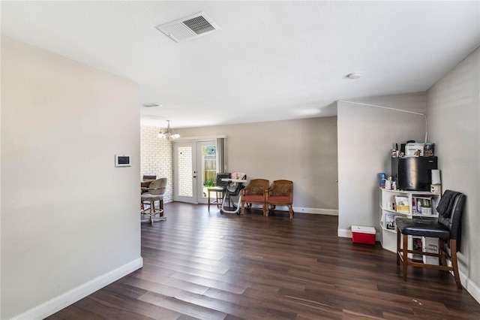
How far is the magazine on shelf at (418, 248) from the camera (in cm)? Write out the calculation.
Edge pixels: (417, 237), (417, 260)
Real size ≈ 32.4 cm
Size in the image = 260 - 237 = 23 px
Focal length ≈ 230 px
Distance = focal length × real size / size in the image = 230 × 32.4 / 23 = 324.0 cm
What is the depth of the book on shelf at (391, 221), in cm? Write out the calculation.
Edge pixels: (390, 212), (390, 229)
Real size ≈ 25.5 cm
Size in the image = 229 - 212 = 17 px
Distance = focal length × real size / size in the image = 230 × 25.5 / 17 = 345.0 cm
